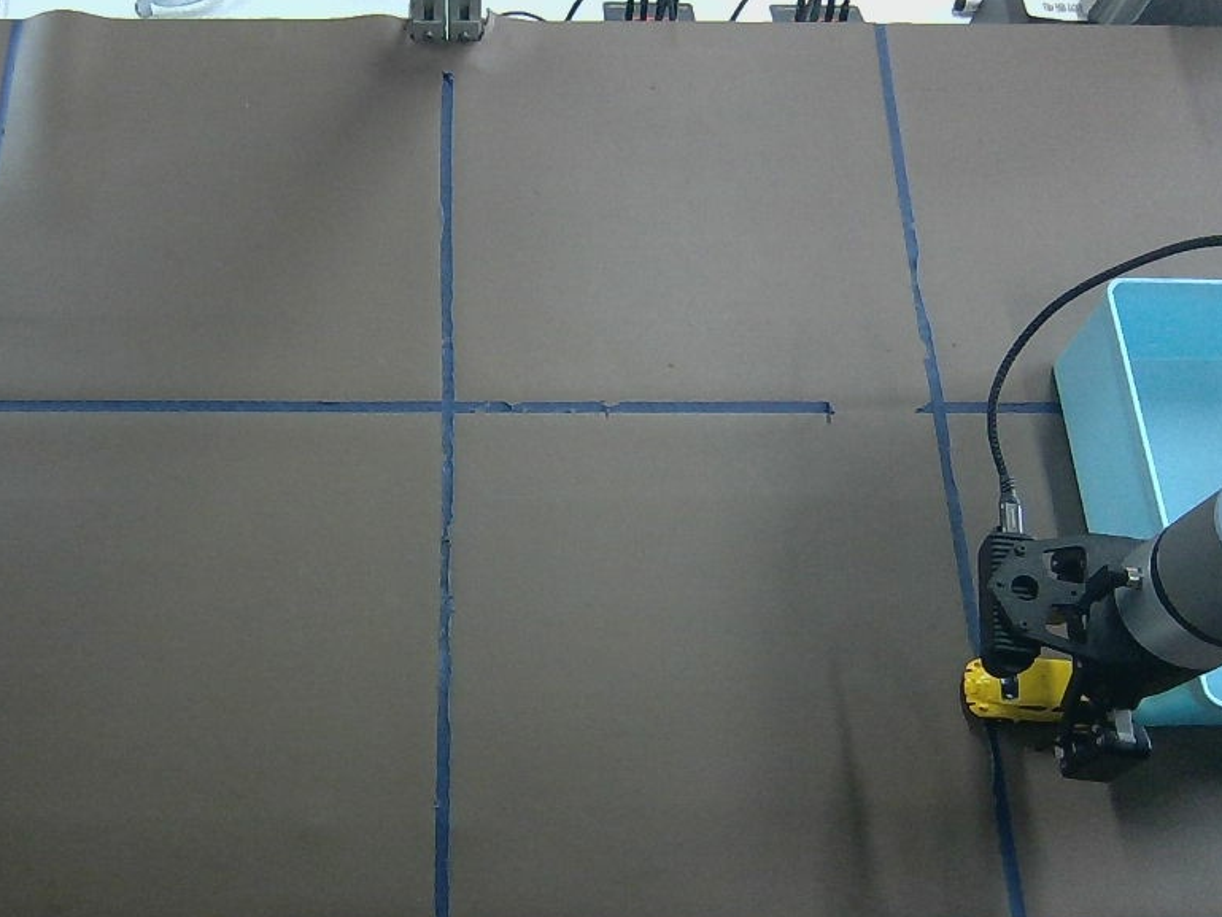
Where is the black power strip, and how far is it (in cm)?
(668, 2), 112.6 cm
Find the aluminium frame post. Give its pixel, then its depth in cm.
(445, 5), 99.3 cm
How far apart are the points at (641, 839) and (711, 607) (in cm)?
18.1
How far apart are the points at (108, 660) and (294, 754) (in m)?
0.157
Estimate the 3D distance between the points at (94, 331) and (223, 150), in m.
0.205
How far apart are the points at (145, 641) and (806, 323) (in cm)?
59.1
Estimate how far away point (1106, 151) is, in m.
0.988
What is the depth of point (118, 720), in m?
0.807
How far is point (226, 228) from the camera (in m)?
0.958
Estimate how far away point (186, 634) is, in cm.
82.9
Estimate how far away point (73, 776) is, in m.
0.789
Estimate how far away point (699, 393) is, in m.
0.903
